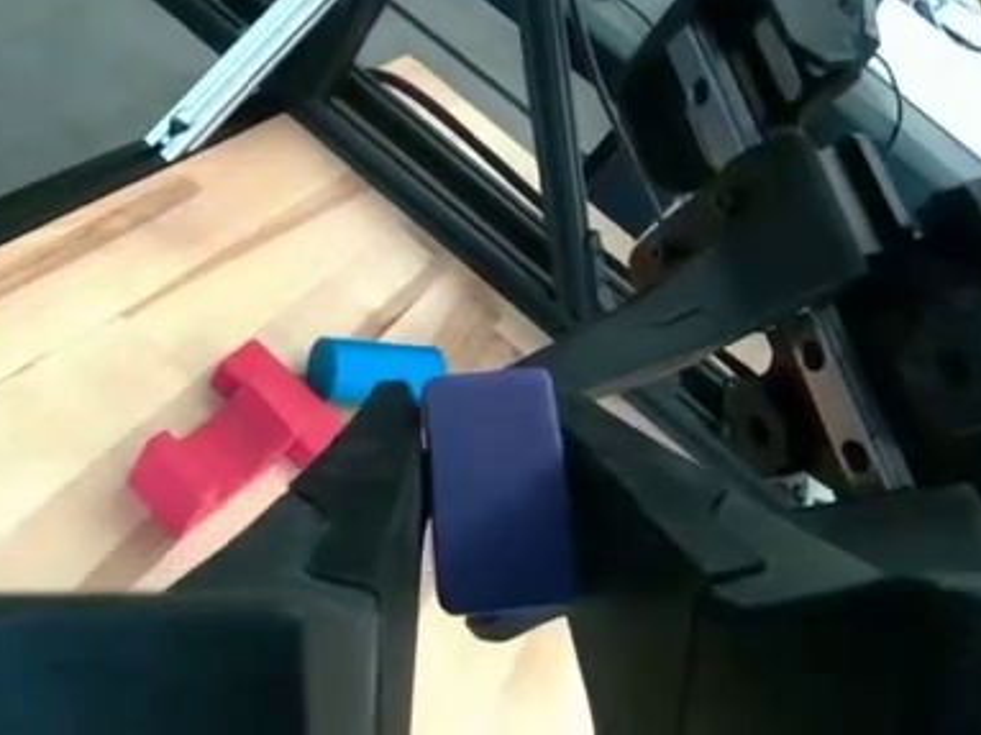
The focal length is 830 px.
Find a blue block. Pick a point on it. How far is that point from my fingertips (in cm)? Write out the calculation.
Where the fingertips would meet: pixel (491, 416), depth: about 10.9 cm
Blue block: pixel (354, 364), depth: about 36.8 cm
Forward = object depth - fingertip depth = 36.8 - 10.9 = 25.9 cm
Right of the fingertips: about -3.6 cm
Down from the fingertips: about 2.1 cm
Straight-line distance = sqrt(forward^2 + right^2 + down^2) = sqrt(25.9^2 + (-3.6)^2 + 2.1^2) = 26.2 cm
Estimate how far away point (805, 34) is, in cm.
15.6
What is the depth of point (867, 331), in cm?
15.5
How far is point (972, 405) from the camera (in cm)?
14.0
